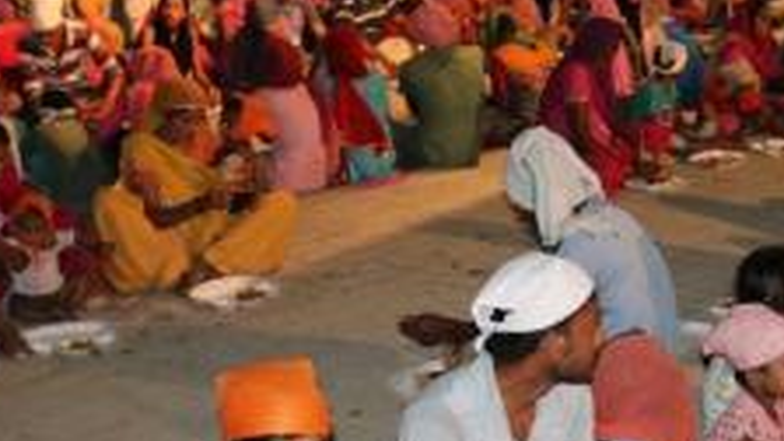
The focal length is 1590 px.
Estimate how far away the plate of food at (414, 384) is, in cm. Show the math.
Opposite edges: (395, 397), (442, 361)
Actual span: about 21.9 cm
Span in the image = sqrt((442 - 395)^2 + (397 - 361)^2) = 59 px
Distance from the camera = focal length * actual span / span in the image = 1590 * 21.9 / 59 = 590.2 cm
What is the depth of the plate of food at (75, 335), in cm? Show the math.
Opposite edges: (25, 342), (116, 333)
Actual span: about 35.9 cm
Span in the image = sqrt((116 - 25)^2 + (342 - 333)^2) = 91 px
Distance from the camera = focal length * actual span / span in the image = 1590 * 35.9 / 91 = 627.3 cm
